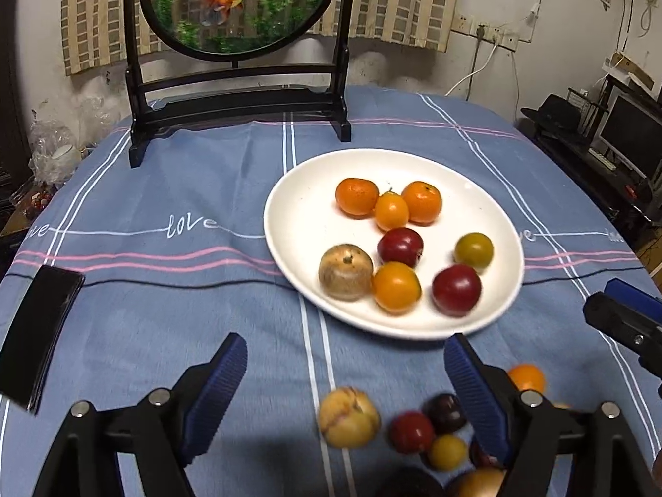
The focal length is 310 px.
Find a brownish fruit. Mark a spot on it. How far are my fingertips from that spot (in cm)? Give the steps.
Where the fingertips would meet: pixel (343, 334), depth: about 13.1 cm
Brownish fruit: pixel (346, 271), depth: about 22.6 cm
Forward = object depth - fingertip depth = 22.6 - 13.1 = 9.5 cm
Right of the fingertips: about 0.2 cm
Down from the fingertips: about -2.2 cm
Distance = sqrt(forward^2 + right^2 + down^2) = sqrt(9.5^2 + 0.2^2 + (-2.2)^2) = 9.8 cm
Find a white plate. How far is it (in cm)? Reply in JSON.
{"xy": [295, 178], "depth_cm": 31.1}
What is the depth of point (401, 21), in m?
0.746
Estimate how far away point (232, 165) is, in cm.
36.4
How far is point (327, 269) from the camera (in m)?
0.227
